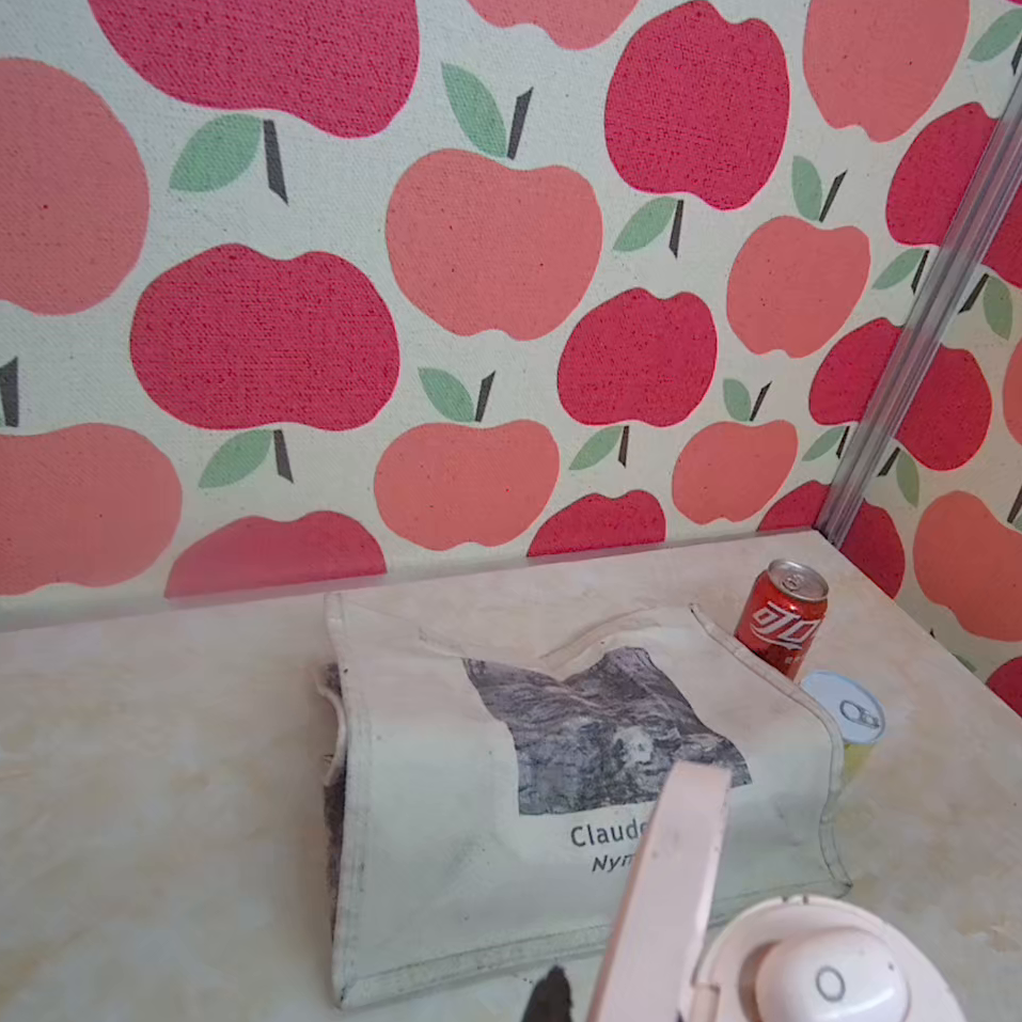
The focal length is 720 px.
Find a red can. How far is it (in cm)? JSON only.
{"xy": [788, 598], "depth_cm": 59.6}
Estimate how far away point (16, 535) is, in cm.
52.5
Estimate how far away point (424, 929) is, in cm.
39.6
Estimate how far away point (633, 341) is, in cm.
70.3
